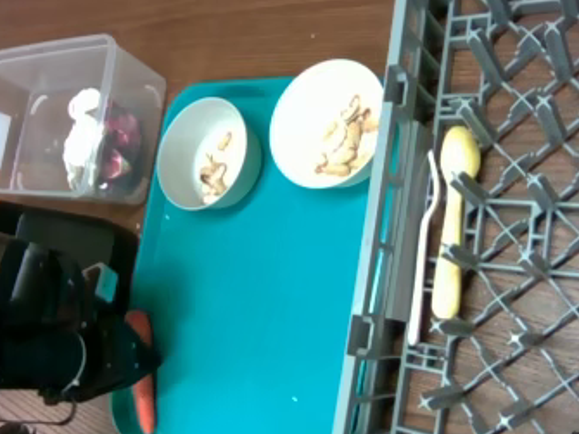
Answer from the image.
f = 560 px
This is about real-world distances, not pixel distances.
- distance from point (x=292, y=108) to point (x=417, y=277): 210mm
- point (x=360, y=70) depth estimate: 520mm
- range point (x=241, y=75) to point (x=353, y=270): 272mm
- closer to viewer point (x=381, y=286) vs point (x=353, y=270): Point (x=381, y=286)
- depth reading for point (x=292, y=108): 547mm
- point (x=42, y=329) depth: 468mm
